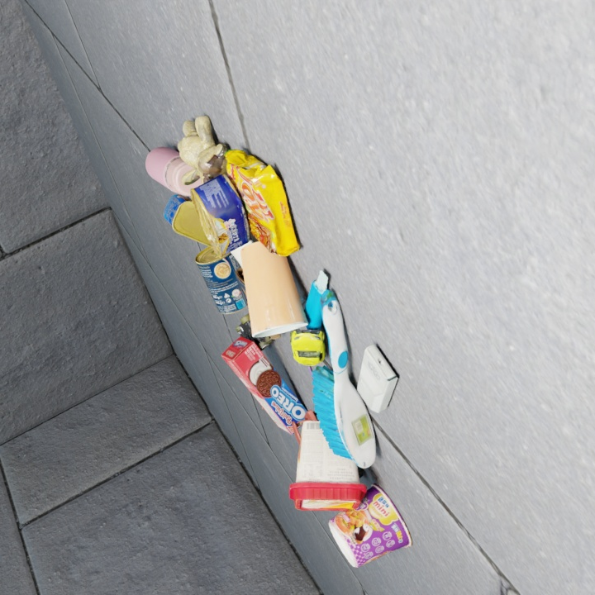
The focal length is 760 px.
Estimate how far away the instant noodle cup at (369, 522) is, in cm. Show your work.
Edge pixels: (337, 546), (398, 511)
Physical size across the view ≈ 11.3 cm
Size in pixels = sqrt((398 - 337)^2 + (546 - 511)^2) = 70 px
Distance from the camera = focal length * physical size / size in pixels = 760 * 11.3 / 70 = 122.7 cm
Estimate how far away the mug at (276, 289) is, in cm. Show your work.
Edge pixels: (257, 241), (278, 335)
Physical size across the view ≈ 13.2 cm
Size in pixels = sqrt((278 - 257)^2 + (335 - 241)^2) = 96 px
Distance from the camera = focal length * physical size / size in pixels = 760 * 13.2 / 96 = 104.5 cm
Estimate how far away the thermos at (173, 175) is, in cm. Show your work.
Edge pixels: (147, 153), (190, 196)
Physical size across the view ≈ 10.5 cm
Size in pixels = sqrt((190 - 147)^2 + (196 - 153)^2) = 61 px
Distance from the camera = focal length * physical size / size in pixels = 760 * 10.5 / 61 = 130.8 cm
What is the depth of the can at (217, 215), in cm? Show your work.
Edge pixels: (206, 180), (237, 248)
Physical size across the view ≈ 9.9 cm
Size in pixels = sqrt((237 - 206)^2 + (248 - 180)^2) = 75 px
Distance from the camera = focal length * physical size / size in pixels = 760 * 9.9 / 75 = 100.3 cm
